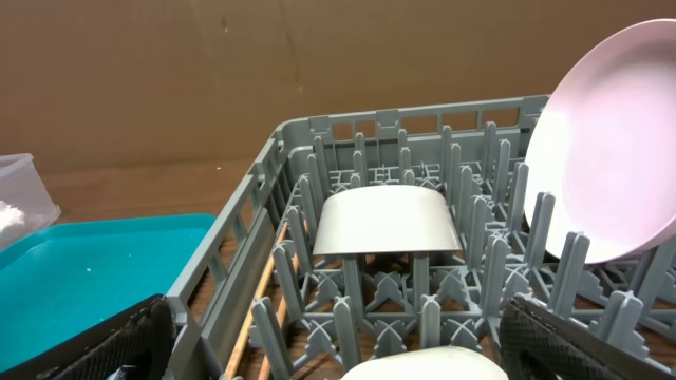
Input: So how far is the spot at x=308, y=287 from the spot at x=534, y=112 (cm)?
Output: Approx. 35.8 centimeters.
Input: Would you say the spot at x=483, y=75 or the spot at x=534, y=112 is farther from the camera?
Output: The spot at x=483, y=75.
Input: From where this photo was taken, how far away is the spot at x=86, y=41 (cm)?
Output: Approx. 57.7 centimeters.
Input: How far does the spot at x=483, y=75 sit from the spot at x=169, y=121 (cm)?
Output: Approx. 55.5 centimeters.
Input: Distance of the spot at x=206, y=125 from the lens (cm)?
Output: Approx. 63.3 centimeters.
